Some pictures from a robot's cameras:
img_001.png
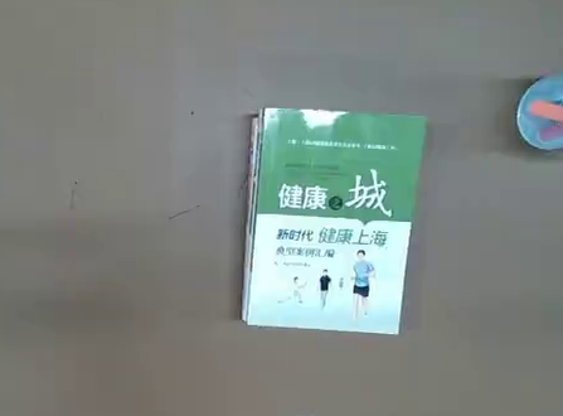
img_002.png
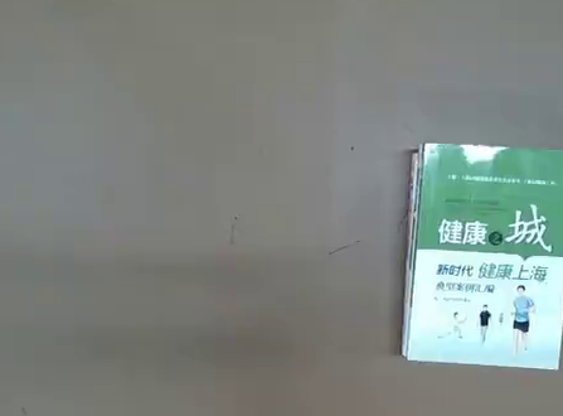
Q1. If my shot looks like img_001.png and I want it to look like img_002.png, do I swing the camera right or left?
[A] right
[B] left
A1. B

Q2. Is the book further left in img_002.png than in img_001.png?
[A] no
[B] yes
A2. A

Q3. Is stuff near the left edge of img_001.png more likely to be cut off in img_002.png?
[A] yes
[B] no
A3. B

